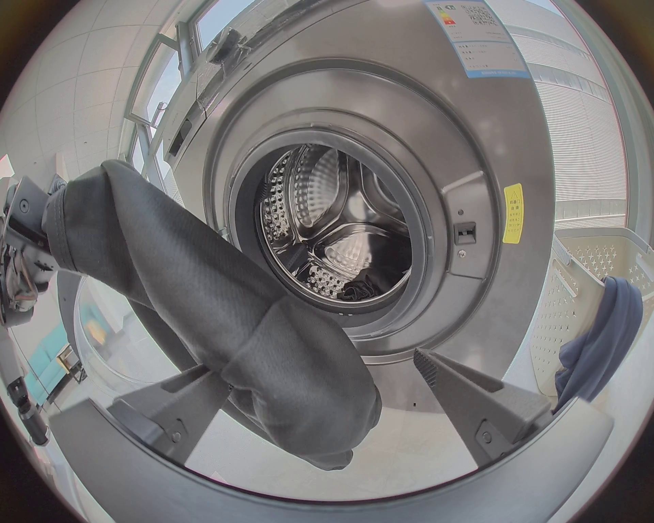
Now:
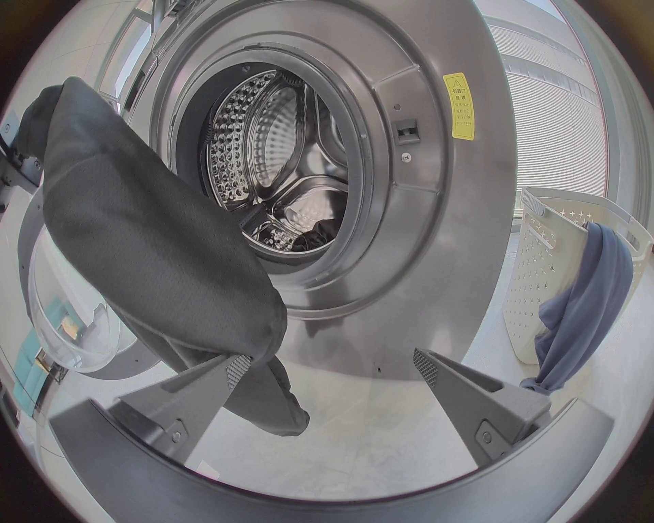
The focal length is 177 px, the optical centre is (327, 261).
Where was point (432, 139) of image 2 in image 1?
[485, 240]
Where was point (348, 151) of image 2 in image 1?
[414, 244]
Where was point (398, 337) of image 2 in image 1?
hidden
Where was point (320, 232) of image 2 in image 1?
[366, 281]
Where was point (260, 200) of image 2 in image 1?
[301, 239]
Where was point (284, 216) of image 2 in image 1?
[325, 254]
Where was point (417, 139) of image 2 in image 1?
[473, 241]
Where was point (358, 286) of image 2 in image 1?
[403, 340]
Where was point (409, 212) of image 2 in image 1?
[458, 293]
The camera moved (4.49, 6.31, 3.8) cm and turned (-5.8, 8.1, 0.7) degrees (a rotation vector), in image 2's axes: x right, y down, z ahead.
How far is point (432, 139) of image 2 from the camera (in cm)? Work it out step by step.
In image 1: (485, 240)
Lens distortion: too large to triangulate
Estimated depth ≈ 11.2 cm
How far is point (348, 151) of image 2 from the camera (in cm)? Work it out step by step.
In image 1: (414, 244)
Lens distortion: too large to triangulate
Estimated depth ≈ 14.1 cm
